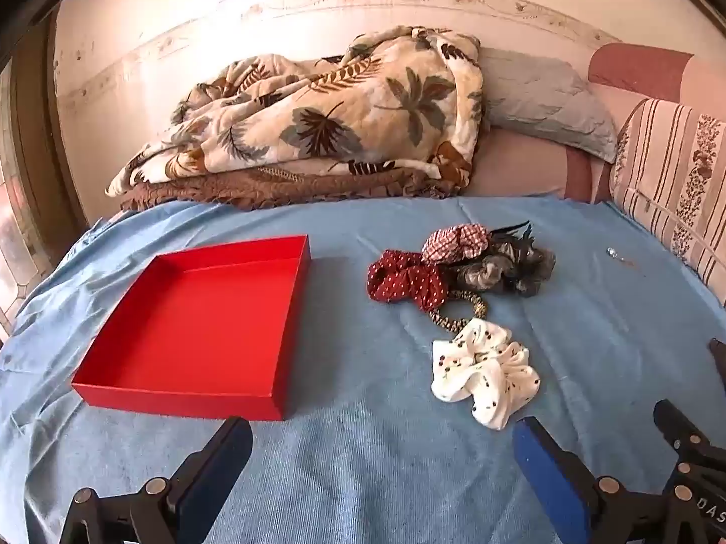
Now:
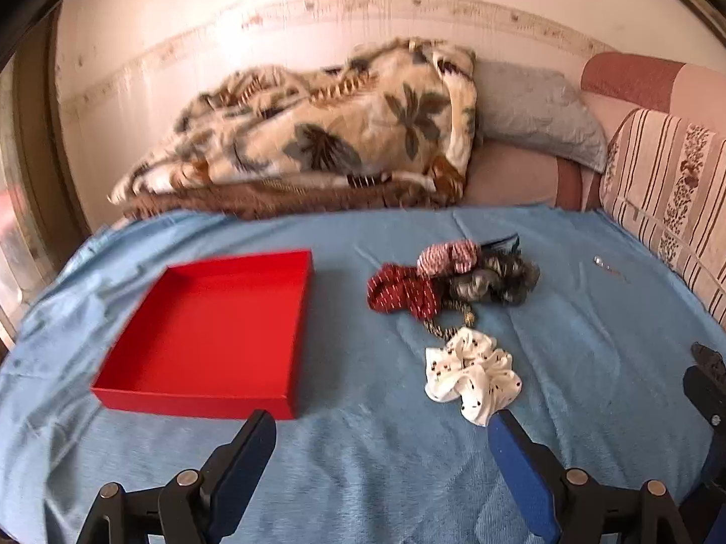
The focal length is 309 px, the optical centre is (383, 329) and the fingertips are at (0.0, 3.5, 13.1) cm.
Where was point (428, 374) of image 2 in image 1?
[435, 370]
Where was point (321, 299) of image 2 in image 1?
[317, 289]
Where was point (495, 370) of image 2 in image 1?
[511, 365]
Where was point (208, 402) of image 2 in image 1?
[192, 400]
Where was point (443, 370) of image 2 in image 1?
[452, 366]
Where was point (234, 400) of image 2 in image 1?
[218, 398]
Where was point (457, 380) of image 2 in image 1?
[468, 377]
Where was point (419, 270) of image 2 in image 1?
[424, 256]
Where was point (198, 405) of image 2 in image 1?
[180, 403]
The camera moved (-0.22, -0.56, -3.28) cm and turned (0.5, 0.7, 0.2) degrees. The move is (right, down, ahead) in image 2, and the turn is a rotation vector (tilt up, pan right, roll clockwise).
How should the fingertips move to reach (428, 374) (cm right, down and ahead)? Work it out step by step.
Match in image 1: (435, 370)
Lens distortion: small
Without the rotation = (435, 370) rotated by (-0.5, -0.7, -0.2) degrees = (431, 372)
Shift in x = 431 - 428 = 3 px, too small to triangulate
Depth by eye ~ 26.0 cm
Right of the camera = (x - centre x) * depth / focal length = (428 - 383) * 26.0 / 309 = 3.8 cm
Down from the camera = (y - centre y) * depth / focal length = (374 - 329) * 26.0 / 309 = 3.8 cm
Offset = (right, down, depth) - fingertips = (3.8, 3.8, 26.0) - (0.0, 3.5, 13.1) = (3.8, 0.3, 12.9) cm
Between the fingers? no
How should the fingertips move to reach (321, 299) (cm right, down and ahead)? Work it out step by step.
Match in image 1: (317, 289)
Lens distortion: small
Without the rotation = (317, 289) rotated by (-0.5, -0.7, -0.2) degrees = (313, 292)
Shift in x = 313 - 321 = -8 px, too small to triangulate
Depth by eye ~ 37.2 cm
Right of the camera ~ -7.6 cm
Down from the camera ~ -3.8 cm
Offset = (right, down, depth) - fingertips = (-7.6, -3.8, 37.2) - (0.0, 3.5, 13.1) = (-7.6, -7.3, 24.1) cm
Between the fingers? no
